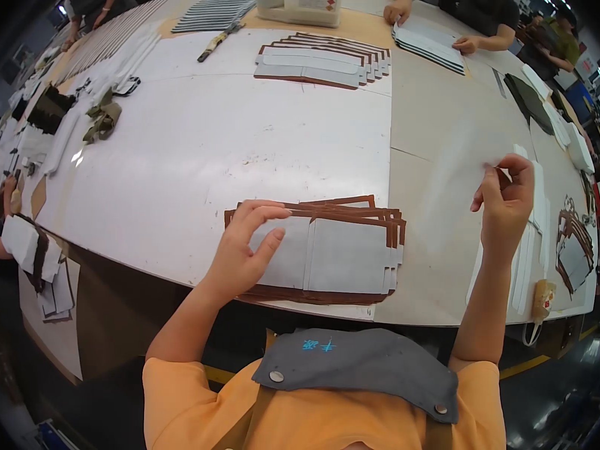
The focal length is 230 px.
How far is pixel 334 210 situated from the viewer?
1.146 feet

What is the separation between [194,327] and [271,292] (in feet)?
0.417

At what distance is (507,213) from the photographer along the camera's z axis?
152 mm

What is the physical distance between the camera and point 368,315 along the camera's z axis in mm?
331

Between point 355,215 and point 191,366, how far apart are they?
31.1cm

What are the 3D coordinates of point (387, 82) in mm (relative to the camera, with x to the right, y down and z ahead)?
(201, -331, 433)

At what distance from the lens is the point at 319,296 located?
0.323 meters

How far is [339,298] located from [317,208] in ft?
0.454

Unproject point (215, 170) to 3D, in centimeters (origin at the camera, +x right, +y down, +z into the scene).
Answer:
(-14.9, -9.7, 38.2)

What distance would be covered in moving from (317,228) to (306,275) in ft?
0.227

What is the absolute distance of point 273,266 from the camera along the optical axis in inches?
12.98

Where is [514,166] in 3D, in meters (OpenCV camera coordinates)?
(0.205, -0.059, 0.142)

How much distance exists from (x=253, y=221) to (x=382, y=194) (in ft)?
0.778

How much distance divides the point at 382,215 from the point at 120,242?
48.5 cm

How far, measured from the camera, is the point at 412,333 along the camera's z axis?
42.6 cm

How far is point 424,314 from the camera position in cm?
33.8

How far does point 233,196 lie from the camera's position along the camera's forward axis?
0.370 meters

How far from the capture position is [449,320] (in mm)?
343
